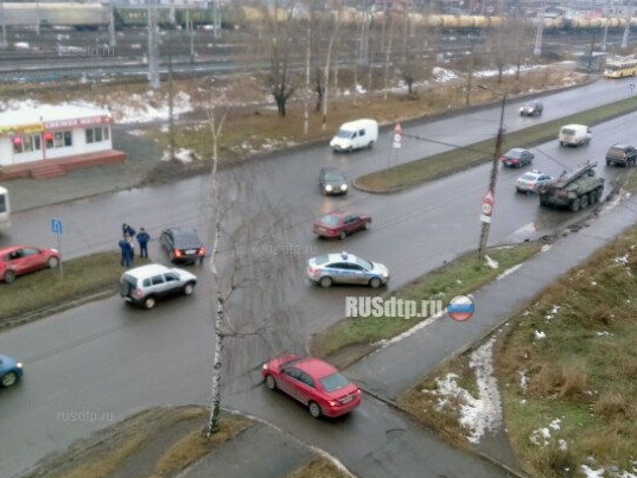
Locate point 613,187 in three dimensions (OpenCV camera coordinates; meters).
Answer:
(17.30, -2.99, 40.86)

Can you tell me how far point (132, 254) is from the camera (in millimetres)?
26317

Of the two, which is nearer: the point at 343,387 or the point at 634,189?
the point at 343,387

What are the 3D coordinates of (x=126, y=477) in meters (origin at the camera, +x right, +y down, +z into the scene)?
(-4.02, 4.99, 14.77)

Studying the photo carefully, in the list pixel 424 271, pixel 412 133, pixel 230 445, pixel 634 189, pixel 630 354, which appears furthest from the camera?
pixel 412 133

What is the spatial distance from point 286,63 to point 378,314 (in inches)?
1239

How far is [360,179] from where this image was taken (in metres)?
39.5

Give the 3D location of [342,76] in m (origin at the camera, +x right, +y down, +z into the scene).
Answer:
(2.33, -15.94, 68.89)

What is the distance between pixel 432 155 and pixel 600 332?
2317cm

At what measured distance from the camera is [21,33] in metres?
78.2

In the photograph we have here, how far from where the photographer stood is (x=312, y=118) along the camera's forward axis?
175ft

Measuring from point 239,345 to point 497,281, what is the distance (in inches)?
457

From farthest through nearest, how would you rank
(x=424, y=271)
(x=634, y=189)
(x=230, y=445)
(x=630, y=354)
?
(x=634, y=189)
(x=424, y=271)
(x=630, y=354)
(x=230, y=445)

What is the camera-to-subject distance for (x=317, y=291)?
2522cm

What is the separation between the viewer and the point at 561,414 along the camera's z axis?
18357 millimetres

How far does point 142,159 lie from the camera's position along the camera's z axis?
133ft

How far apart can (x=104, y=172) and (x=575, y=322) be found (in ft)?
83.8

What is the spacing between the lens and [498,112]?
205 ft

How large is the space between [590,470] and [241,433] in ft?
26.7

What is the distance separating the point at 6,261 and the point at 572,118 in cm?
5106

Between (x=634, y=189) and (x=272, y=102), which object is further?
(x=272, y=102)

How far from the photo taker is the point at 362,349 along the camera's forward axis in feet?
69.2

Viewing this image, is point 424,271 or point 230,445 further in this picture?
point 424,271
